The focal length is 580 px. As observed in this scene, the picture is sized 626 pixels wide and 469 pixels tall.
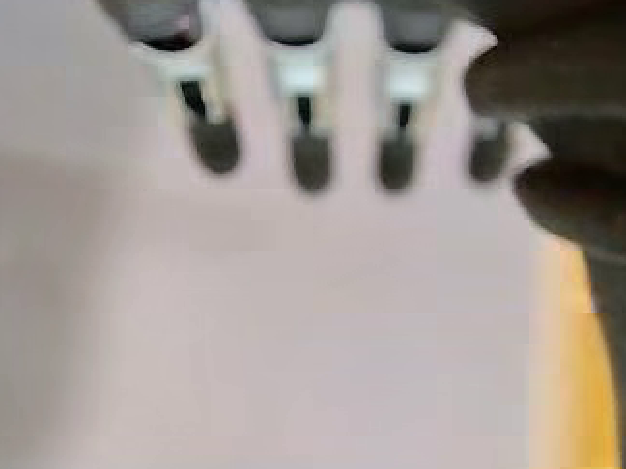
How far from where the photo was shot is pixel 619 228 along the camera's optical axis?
0.303 ft

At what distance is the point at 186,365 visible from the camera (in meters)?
0.625

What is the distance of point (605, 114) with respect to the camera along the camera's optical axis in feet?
0.246

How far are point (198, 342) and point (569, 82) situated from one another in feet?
1.977

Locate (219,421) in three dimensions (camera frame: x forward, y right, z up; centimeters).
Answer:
(61.4, -10.0, -20.2)

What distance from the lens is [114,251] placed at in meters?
0.647

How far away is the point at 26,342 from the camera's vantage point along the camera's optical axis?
0.586m

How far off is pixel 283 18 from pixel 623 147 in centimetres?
12.3

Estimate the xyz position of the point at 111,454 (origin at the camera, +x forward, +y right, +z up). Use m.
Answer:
(0.571, -0.201, -0.220)

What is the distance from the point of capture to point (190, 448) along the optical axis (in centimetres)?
59.5

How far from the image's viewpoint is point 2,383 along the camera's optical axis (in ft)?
1.855

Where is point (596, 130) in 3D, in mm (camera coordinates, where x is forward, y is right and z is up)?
(89, 43, 15)

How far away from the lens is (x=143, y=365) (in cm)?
61.2

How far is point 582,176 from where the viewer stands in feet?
0.300
